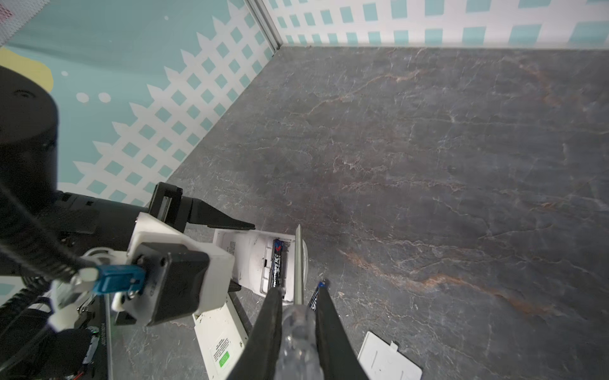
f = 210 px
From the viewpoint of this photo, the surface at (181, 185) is 52 cm away.
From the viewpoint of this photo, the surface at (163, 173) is 64 cm away.
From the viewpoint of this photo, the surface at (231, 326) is 26 cm away.
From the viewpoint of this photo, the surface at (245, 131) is 50 cm away.
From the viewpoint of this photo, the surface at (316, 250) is 28 cm away.
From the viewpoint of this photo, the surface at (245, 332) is 26 cm away.
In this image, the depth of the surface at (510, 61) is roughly 27 cm.
